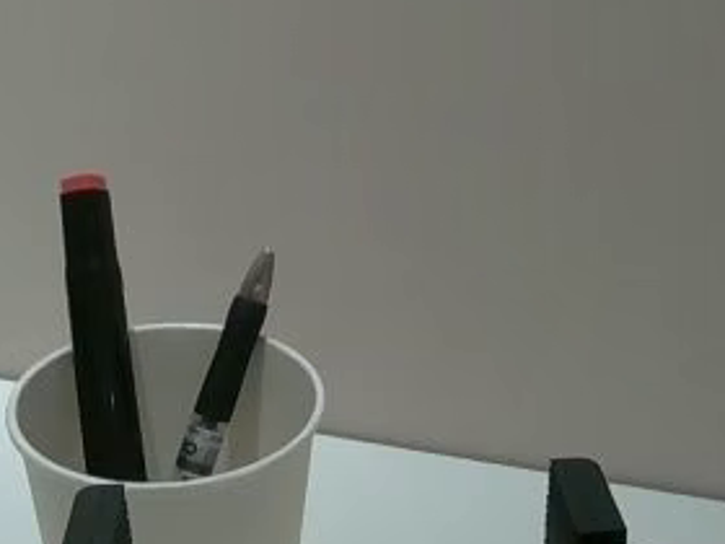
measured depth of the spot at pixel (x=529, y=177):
41 cm.
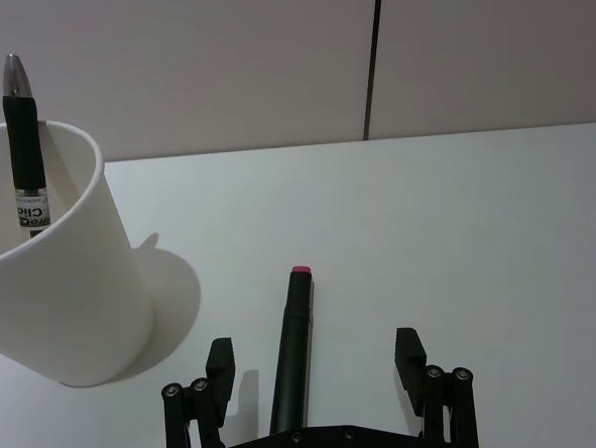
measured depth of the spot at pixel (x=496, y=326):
23 cm.
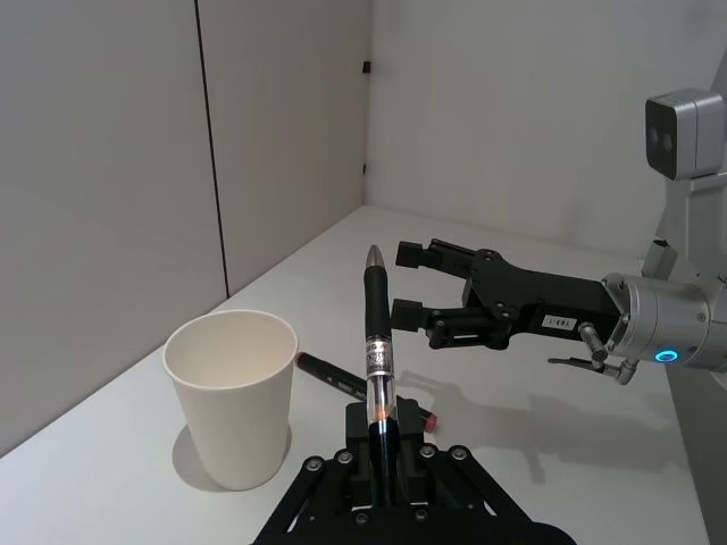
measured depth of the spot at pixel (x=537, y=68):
69 cm.
